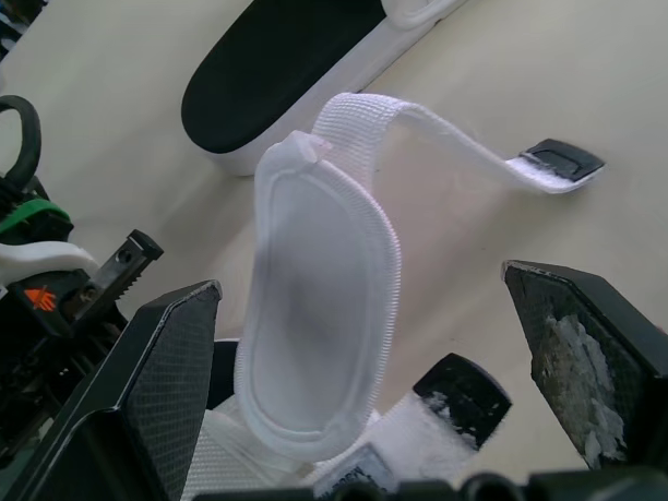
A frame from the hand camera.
Depth of the raised strap at (319, 317) from the viewer in inches? Answer: 4.4
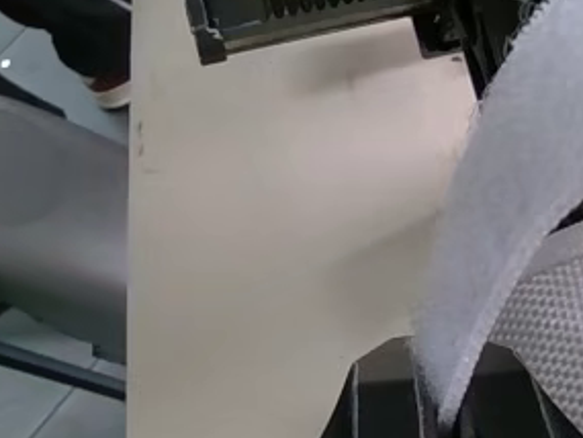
Depth of the white hook-and-loop strap at (575, 70) from the viewer in inches? Answer: 2.6
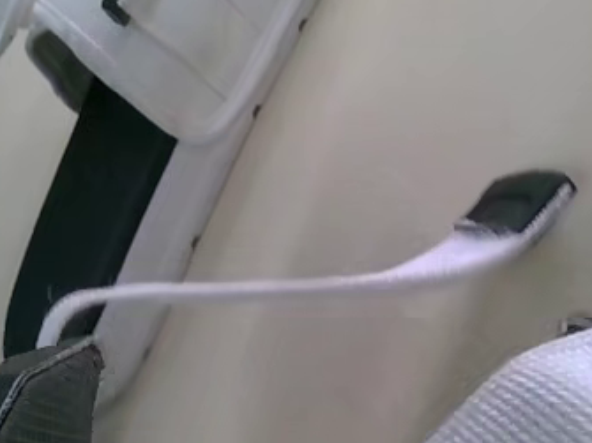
Depth of pixel (380, 373) from the viewer in inches? Answer: 7.5
